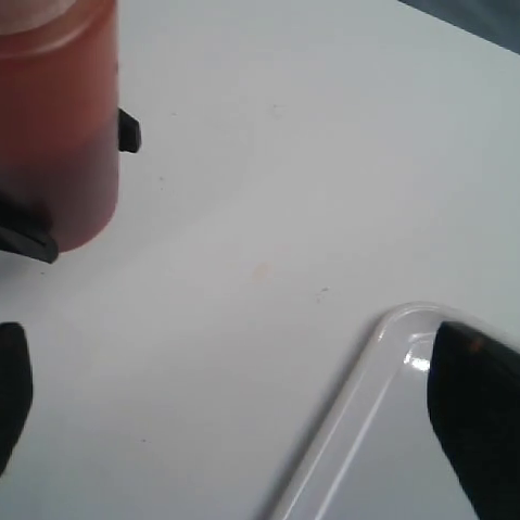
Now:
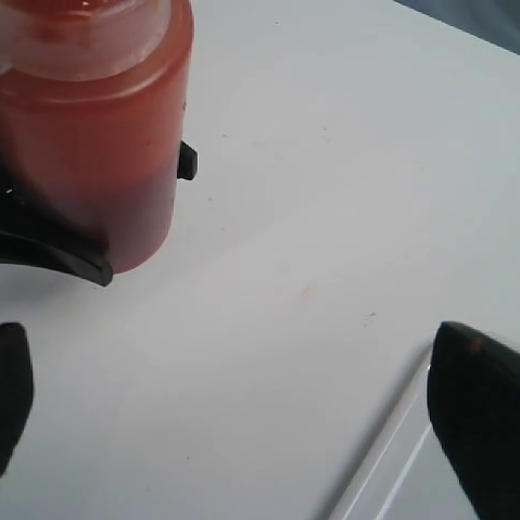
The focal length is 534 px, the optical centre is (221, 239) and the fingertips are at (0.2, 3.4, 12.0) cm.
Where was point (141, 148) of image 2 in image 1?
[72, 113]
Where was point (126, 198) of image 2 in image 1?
[64, 168]
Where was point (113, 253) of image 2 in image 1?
[58, 229]
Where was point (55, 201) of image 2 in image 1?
out of view
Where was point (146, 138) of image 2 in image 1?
[76, 101]
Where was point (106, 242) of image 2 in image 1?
[49, 217]
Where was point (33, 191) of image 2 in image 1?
out of view
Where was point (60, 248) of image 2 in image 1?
[0, 224]
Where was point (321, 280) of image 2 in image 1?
[276, 258]
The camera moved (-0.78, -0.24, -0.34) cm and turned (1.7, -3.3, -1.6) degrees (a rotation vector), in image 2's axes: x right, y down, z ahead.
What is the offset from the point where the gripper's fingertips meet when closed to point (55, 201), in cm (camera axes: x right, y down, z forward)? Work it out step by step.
In image 1: out of view, so can't triangulate
Depth ≈ 19.5 cm
Right of the camera = (x - centre x) · depth / focal length = (55 - 221) · 19.5 / 534 = -6.1 cm
Down from the camera = (y - centre y) · depth / focal length = (201 - 239) · 19.5 / 534 = -1.4 cm
From the fingertips = (right, down, depth) - fingertips = (-6.1, -1.4, 19.5) - (0.2, 3.4, 12.0) = (-6.3, -4.8, 7.5) cm
Is that point where the fingertips would close? no
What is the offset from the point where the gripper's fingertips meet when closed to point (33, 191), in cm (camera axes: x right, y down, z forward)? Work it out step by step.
In image 1: out of view, so can't triangulate
Depth ≈ 19.9 cm
Right of the camera = (x - centre x) · depth / focal length = (33 - 221) · 19.9 / 534 = -7.0 cm
Down from the camera = (y - centre y) · depth / focal length = (191 - 239) · 19.9 / 534 = -1.8 cm
From the fingertips = (right, down, depth) - fingertips = (-7.0, -1.8, 19.9) - (0.2, 3.4, 12.0) = (-7.2, -5.2, 7.9) cm
Is that point where the fingertips would close? no
